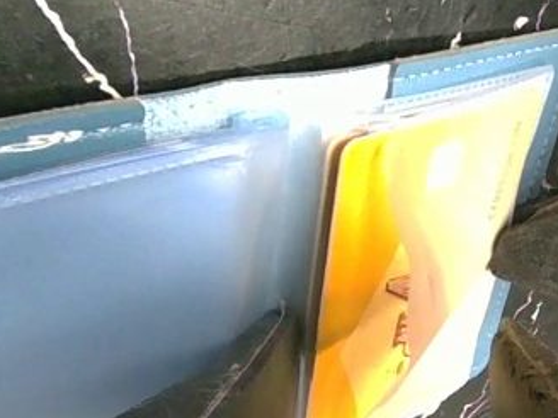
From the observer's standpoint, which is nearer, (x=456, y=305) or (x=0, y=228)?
(x=0, y=228)

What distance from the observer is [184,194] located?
11.5cm

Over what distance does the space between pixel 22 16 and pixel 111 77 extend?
1.4 centimetres

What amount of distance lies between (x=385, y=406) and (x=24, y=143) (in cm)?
11.4

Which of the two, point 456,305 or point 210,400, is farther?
point 456,305

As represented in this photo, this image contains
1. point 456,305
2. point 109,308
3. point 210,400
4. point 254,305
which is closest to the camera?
point 210,400

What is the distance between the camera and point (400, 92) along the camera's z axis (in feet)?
0.43

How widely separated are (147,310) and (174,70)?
0.04 metres

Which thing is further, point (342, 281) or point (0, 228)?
point (342, 281)

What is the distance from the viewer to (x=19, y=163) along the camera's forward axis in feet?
0.34

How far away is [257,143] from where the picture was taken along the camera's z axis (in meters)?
0.12

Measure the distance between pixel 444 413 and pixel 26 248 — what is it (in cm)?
15.1

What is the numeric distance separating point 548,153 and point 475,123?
0.04 metres

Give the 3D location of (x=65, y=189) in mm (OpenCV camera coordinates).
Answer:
(-28, -3, 105)

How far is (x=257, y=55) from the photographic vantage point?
0.381 feet

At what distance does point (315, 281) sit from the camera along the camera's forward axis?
0.468ft

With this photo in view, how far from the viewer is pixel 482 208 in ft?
0.51

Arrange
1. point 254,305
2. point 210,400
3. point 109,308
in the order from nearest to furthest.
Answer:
point 210,400, point 109,308, point 254,305

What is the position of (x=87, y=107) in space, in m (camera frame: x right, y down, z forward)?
(-0.025, -0.014, 0.105)

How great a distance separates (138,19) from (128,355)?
2.15 inches

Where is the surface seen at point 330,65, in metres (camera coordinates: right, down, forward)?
(0.009, -0.024, 0.125)

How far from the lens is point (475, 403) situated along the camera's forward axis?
0.23 meters

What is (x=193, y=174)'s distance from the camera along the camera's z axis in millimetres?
115
